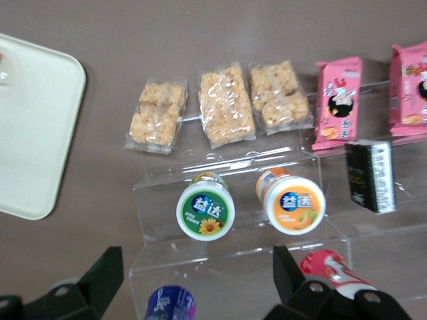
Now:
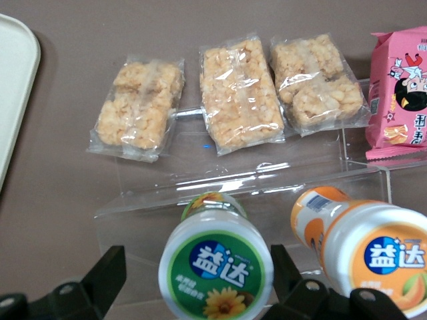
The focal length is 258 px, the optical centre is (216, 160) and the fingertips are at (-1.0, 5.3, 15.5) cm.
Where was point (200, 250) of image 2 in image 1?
[196, 199]
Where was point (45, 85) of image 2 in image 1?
[89, 100]
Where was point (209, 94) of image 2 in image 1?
[205, 106]
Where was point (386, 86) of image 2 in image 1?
[322, 101]
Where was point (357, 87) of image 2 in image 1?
[305, 101]
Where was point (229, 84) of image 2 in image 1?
[218, 99]
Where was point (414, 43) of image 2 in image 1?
[341, 71]
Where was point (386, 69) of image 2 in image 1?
[322, 89]
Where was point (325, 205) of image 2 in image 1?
[271, 179]
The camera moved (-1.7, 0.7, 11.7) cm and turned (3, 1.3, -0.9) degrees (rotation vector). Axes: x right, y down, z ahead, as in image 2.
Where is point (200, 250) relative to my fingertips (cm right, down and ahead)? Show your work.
Same point in image 1: (196, 199)
Lens distortion: small
With the camera's turn undone = (196, 199) rotated by (-3, -1.3, 0.9) degrees = (189, 213)
Shift in y = 213 - 250 = -37 px
Pixels from centre = 213 - 160 = 53 px
Depth = (focal length * move down - pixels from centre * move ahead) / shift = (258 * 0.7 - 53 * 11.7) / (-37) = (180.6 - 620.1) / (-37) = -439.5 / (-37) = 11.9 cm
Right of the camera = (x - centre x) * depth / focal length = (200 - 216) * 11.9 / 258 = -0.7 cm
Down from the camera = (y - centre y) * depth / focal length = (250 - 160) * 11.9 / 258 = 4.2 cm
Offset = (right, down, depth) - fingertips = (-0.7, 4.2, 11.9) - (-1.0, 5.3, 15.5) = (0.3, -1.1, -3.6) cm
Between the fingers? maybe
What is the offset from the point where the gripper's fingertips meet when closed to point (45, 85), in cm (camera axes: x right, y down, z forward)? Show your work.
Same point in image 1: (89, 100)
Lens distortion: small
With the camera's turn undone = (89, 100) rotated by (-3, -1.3, 0.9) degrees = (84, 111)
Shift in x = 84 - 45 = 39 px
Pixels from centre = 84 - 216 = -132 px
Depth = (focal length * move right - pixels from centre * move ahead) / shift = (258 * (-1.7) - (-132) * 11.7) / 39 = (-438.6 - (-1544.4)) / 39 = 1105.8 / 39 = 28.4 cm
Right of the camera ≈ -19.1 cm
Down from the camera ≈ -8.5 cm
Offset = (right, down, depth) - fingertips = (-19.1, -8.5, 28.4) - (-1.0, 5.3, 15.5) = (-18.1, -13.8, 12.9) cm
Between the fingers? no
